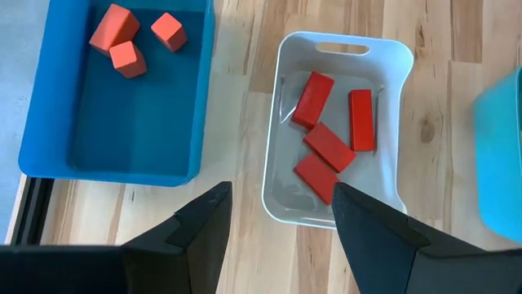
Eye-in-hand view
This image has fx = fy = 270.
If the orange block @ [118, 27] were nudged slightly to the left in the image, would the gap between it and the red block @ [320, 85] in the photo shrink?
No.

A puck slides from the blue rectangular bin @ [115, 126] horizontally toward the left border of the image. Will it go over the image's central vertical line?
No.

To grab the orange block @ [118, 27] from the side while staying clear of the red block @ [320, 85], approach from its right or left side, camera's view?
Left.

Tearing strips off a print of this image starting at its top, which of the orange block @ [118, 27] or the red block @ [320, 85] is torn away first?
The orange block.

